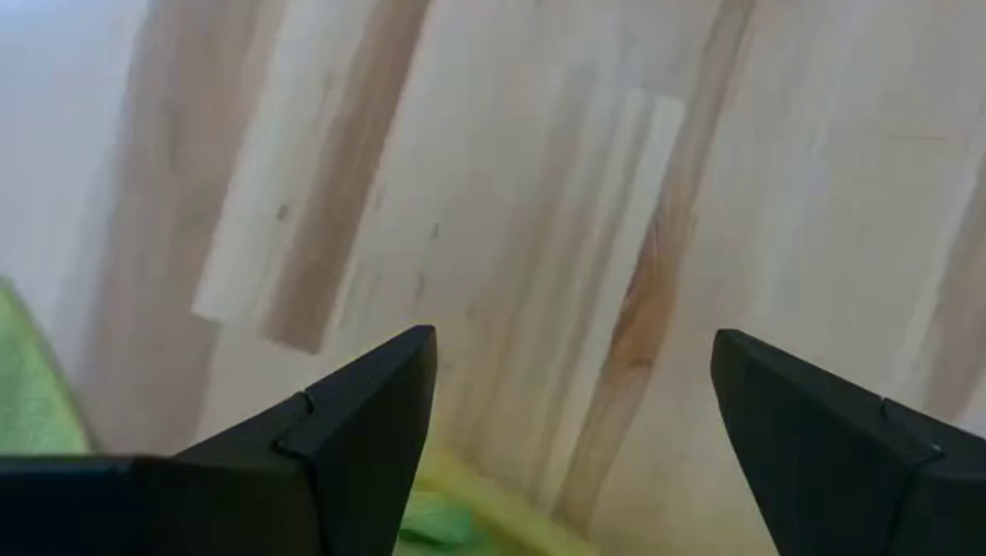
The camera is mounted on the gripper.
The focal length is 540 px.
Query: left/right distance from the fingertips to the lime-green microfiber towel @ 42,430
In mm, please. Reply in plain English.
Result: From here, 165 mm to the left.
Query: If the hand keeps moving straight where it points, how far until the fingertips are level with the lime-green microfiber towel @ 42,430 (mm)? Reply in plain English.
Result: 42 mm forward.
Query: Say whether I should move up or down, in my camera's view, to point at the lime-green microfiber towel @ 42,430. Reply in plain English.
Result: Down in the wrist-cam view.
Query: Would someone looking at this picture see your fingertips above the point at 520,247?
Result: No.
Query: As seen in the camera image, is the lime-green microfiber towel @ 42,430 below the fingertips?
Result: Yes.
